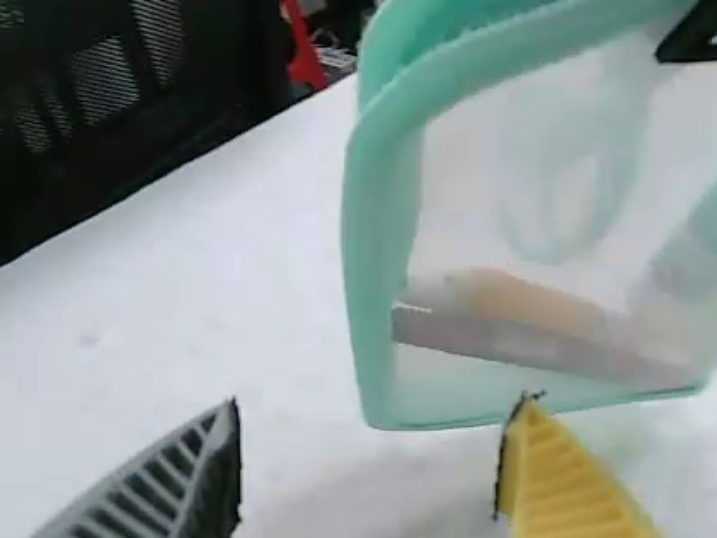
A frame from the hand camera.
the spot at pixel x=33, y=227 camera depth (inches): 27.0
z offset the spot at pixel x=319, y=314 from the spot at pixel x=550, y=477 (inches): 10.5
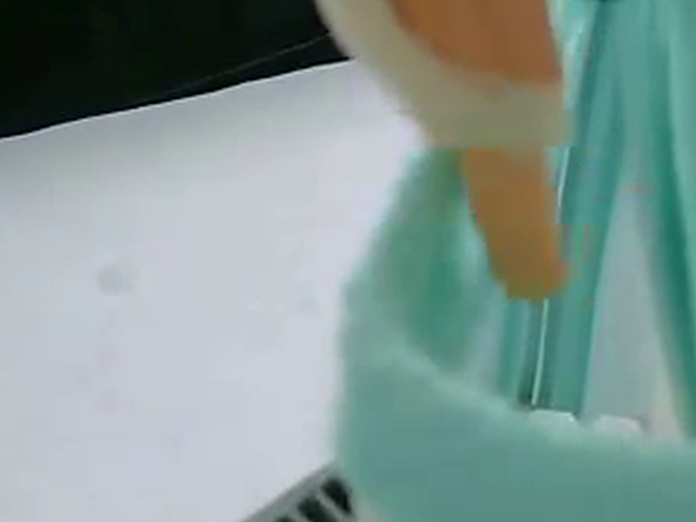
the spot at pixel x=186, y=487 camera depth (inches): 12.7
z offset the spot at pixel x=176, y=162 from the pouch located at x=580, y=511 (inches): 14.8
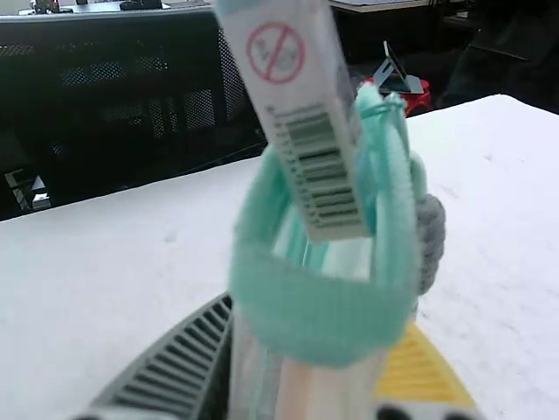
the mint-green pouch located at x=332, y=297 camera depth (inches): 2.8
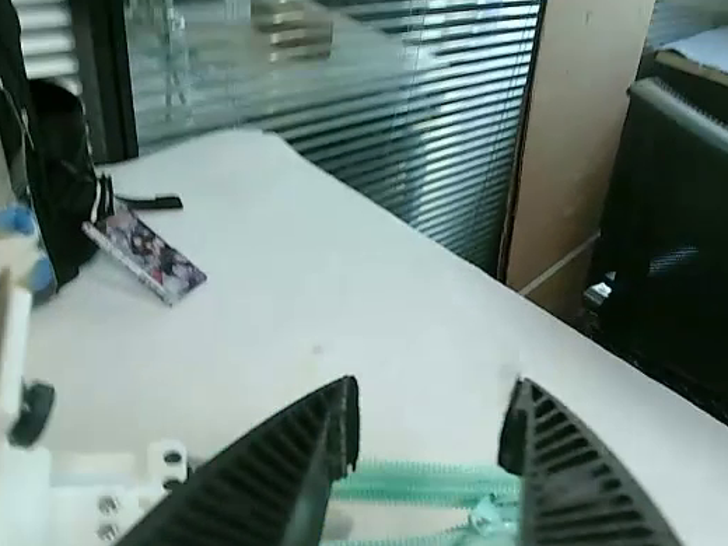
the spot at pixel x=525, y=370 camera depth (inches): 21.2
